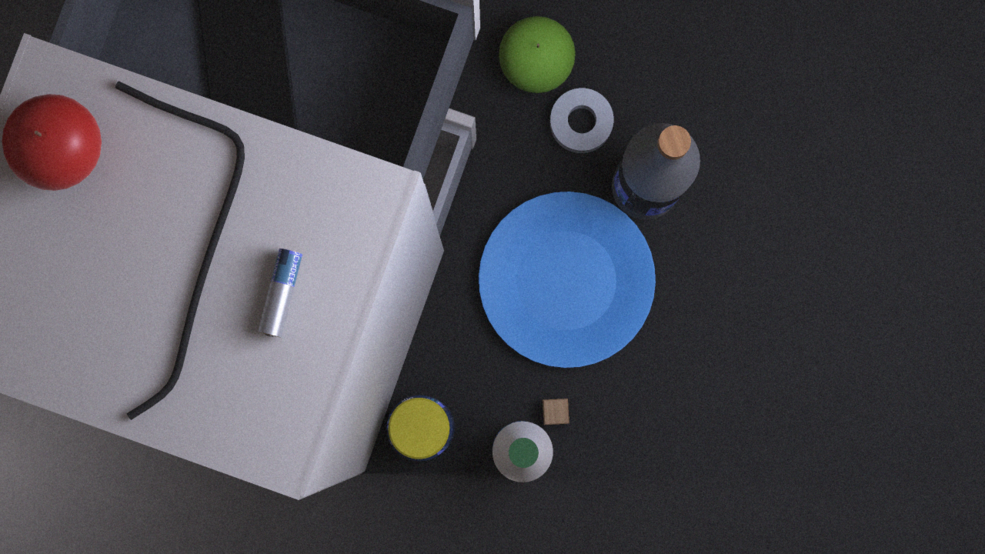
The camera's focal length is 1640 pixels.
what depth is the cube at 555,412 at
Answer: 1.80 m
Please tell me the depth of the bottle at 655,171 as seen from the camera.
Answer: 1.62 m
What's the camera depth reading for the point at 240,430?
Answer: 1.24 m
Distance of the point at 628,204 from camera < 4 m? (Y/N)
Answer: Y
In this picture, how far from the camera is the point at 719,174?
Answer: 1.85 m
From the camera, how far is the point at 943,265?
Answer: 1.84 m
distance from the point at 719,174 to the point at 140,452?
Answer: 0.72 m
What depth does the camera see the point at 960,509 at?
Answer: 1.81 m
